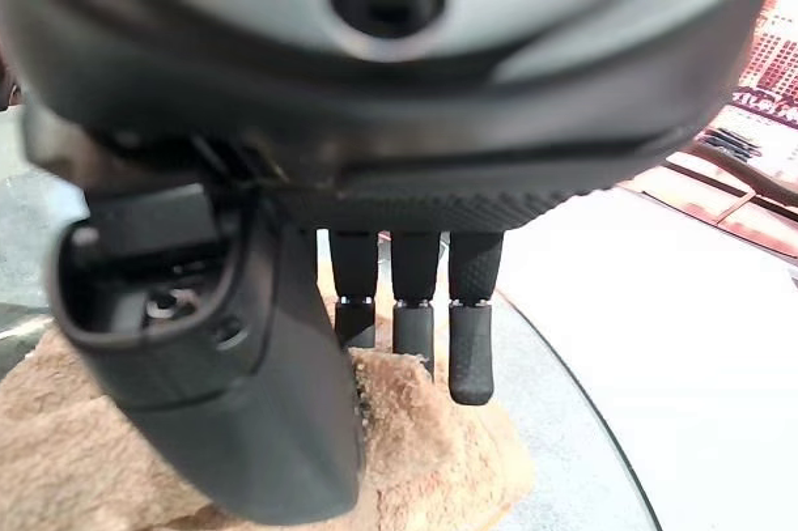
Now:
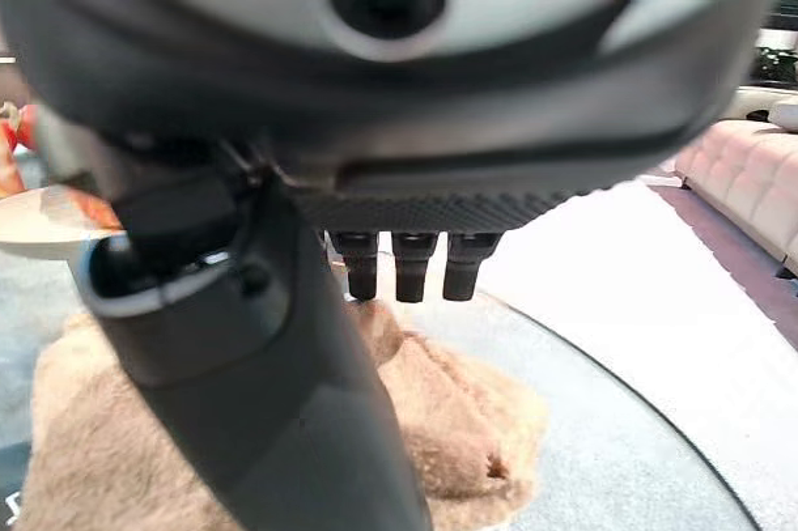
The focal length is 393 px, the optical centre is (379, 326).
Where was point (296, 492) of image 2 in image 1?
[190, 474]
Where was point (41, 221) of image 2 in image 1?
hidden
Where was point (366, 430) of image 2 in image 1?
[278, 446]
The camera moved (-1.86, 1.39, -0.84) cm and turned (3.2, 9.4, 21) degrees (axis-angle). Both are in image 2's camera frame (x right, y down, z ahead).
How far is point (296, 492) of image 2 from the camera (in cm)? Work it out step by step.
Match in image 1: (190, 474)
Lens distortion: small
Corrected for the turn = (190, 474) rotated by (-3.2, -9.4, -21) degrees = (179, 592)
Shift in x = 179 - 296 = -117 px
Pixels from centre = 179 - 379 = -200 px
Depth = (focal length * move right - pixels from centre * move ahead) / shift = (393 * (-1.86) - (-200) * (-0.84)) / (-117) = (-730.98 - 168) / (-117) = -898.98 / (-117) = 7.7 cm
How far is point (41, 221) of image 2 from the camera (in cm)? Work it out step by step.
Match in image 1: hidden, so can't triangulate
Depth by eye ~ 36.9 cm
